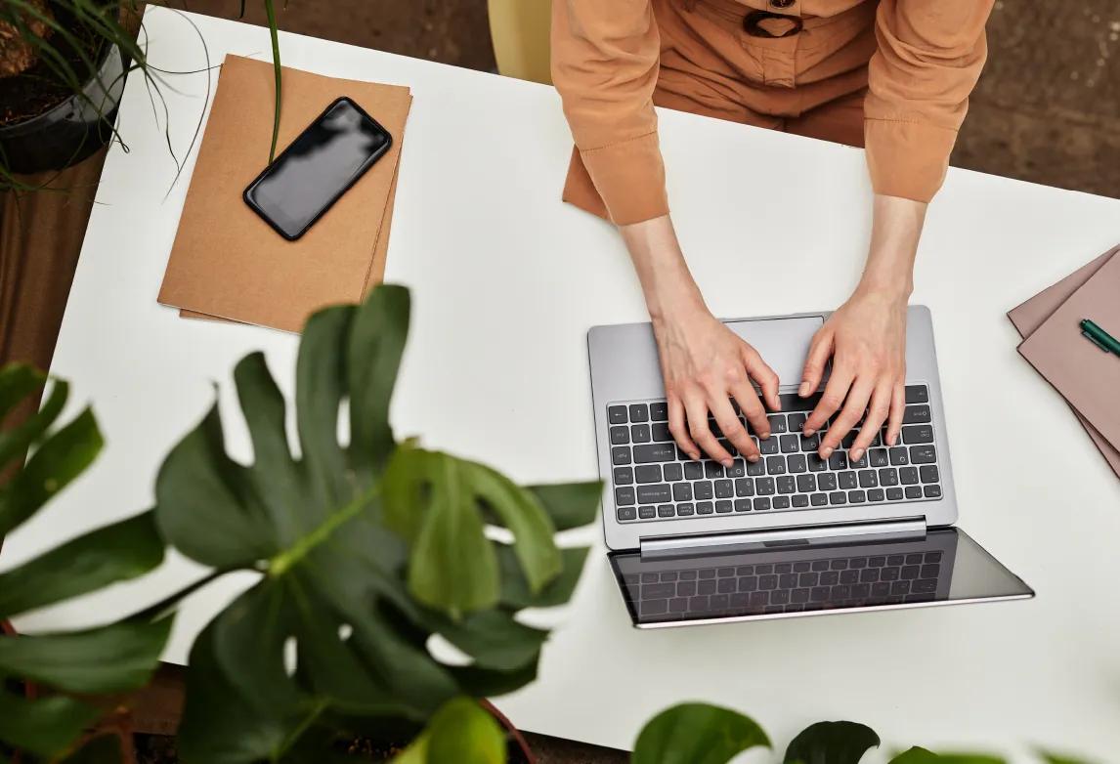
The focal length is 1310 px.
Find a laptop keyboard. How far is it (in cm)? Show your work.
Position in the image: (773, 474)
Edges: (612, 470), (936, 460)
Span in pixels = √((936 − 612)² + (470 − 460)²) = 324 px
Actual span ≈ 29.7 cm
Distance from the camera = focal length × actual span ÷ span in pixels = 1310 × 29.7 ÷ 324 = 120.1 cm
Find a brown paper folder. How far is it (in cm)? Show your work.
Position in the image: (244, 242)
Edges: (236, 320), (324, 78)
Span in pixels = √((324 − 236)² + (320 − 78)²) = 258 px
Actual span ≈ 24.2 cm
Distance from the camera = focal length × actual span ÷ span in pixels = 1310 × 24.2 ÷ 258 = 122.9 cm
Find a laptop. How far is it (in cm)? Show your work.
Position in the image: (780, 497)
Edges: (598, 457), (1032, 591)
Span in pixels = √((1032 − 598)² + (591 − 457)²) = 454 px
Actual span ≈ 41.2 cm
Distance from the camera = focal length × actual span ÷ span in pixels = 1310 × 41.2 ÷ 454 = 118.9 cm
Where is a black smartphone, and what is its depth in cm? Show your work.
Position in the image: (317, 168)
Edges: (265, 219), (370, 116)
Span in pixels = √((370 − 265)² + (219 − 116)²) = 147 px
Actual span ≈ 13.9 cm
Distance from the camera = focal length × actual span ÷ span in pixels = 1310 × 13.9 ÷ 147 = 123.9 cm
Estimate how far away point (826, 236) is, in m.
1.27
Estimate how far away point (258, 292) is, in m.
1.22
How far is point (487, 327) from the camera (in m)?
1.24
